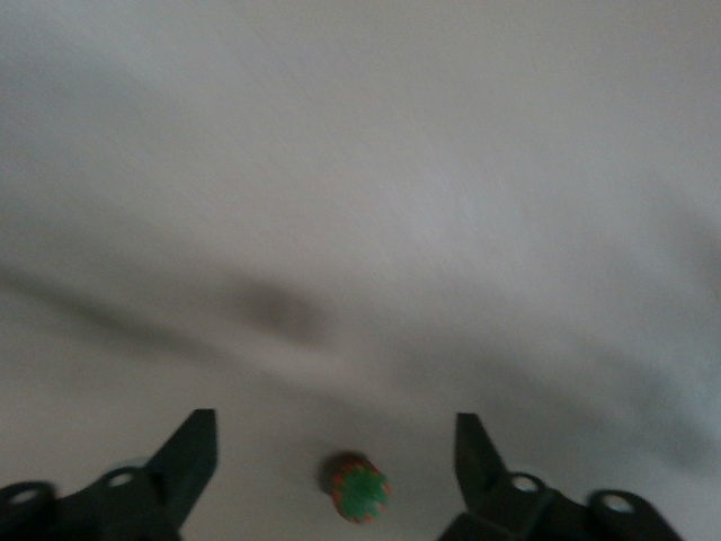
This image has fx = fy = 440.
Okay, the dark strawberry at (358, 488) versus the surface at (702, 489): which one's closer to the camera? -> the dark strawberry at (358, 488)
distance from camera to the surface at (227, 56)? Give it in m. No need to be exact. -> 0.18 metres
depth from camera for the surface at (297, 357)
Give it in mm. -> 222 millimetres
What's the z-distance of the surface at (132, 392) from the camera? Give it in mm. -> 207 millimetres
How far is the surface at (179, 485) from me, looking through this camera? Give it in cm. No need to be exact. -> 12 centimetres
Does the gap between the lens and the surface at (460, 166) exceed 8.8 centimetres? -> yes
